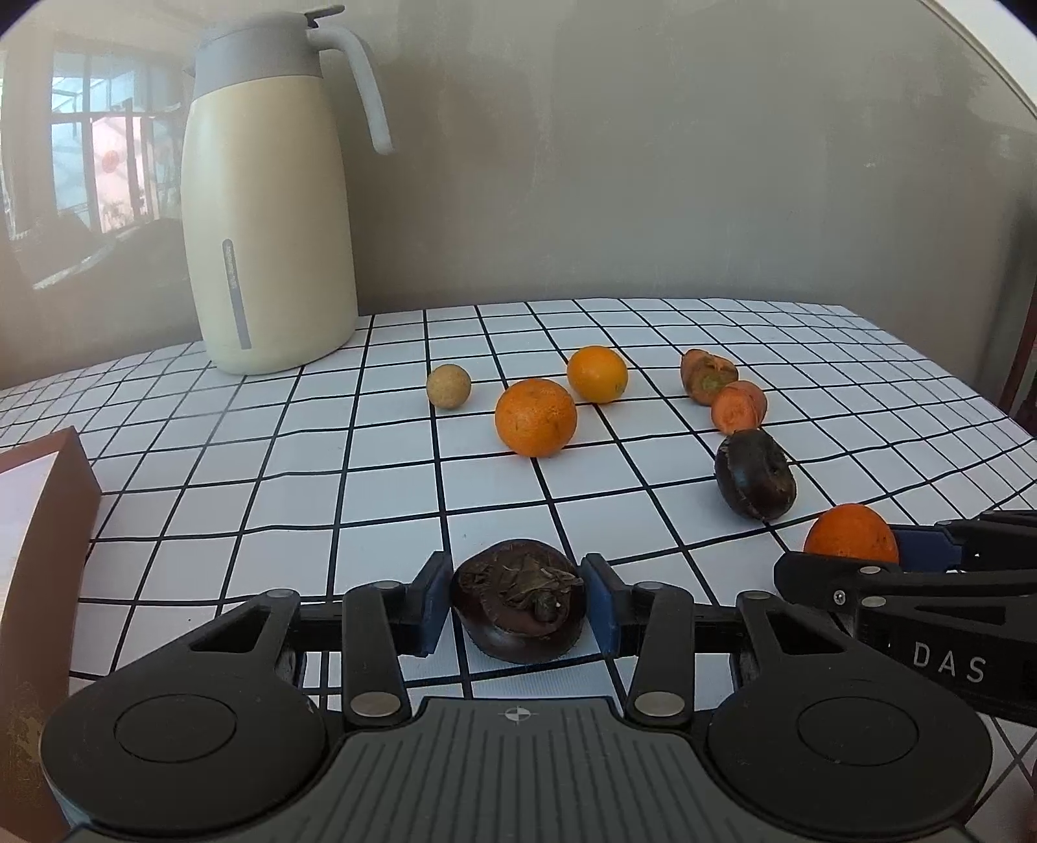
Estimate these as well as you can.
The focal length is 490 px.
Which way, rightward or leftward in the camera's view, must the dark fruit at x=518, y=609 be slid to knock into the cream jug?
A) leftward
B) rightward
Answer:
A
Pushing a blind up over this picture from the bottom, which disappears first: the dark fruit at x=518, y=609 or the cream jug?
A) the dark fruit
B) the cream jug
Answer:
A
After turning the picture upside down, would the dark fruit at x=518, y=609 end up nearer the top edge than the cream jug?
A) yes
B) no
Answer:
A
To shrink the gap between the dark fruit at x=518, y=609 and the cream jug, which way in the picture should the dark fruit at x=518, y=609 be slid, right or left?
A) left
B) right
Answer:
A
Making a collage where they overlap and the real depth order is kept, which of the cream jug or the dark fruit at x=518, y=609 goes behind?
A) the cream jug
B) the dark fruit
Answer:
A
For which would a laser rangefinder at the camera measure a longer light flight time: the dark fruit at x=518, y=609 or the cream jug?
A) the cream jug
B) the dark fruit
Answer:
A
